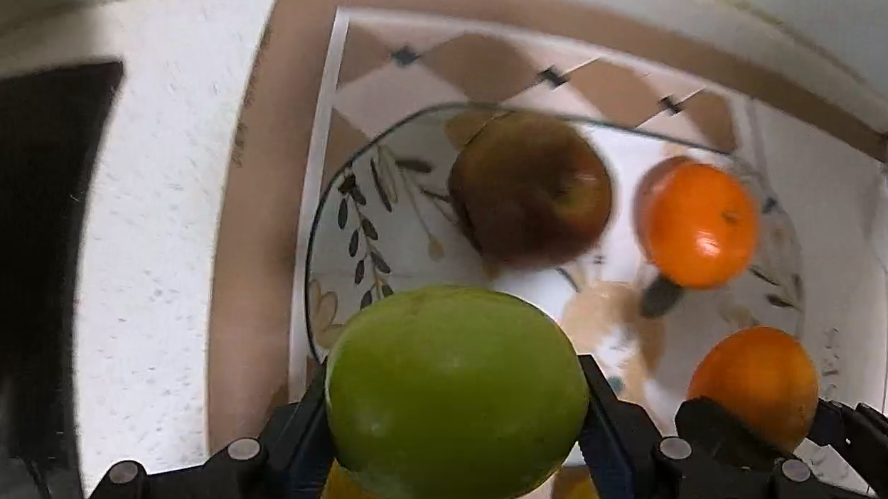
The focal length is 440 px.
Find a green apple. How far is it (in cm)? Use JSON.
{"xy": [454, 392], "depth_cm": 8.2}
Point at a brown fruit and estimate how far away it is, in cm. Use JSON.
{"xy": [530, 187], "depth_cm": 14.7}
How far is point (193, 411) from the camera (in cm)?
17.1
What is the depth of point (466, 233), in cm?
19.8
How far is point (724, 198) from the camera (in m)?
0.17
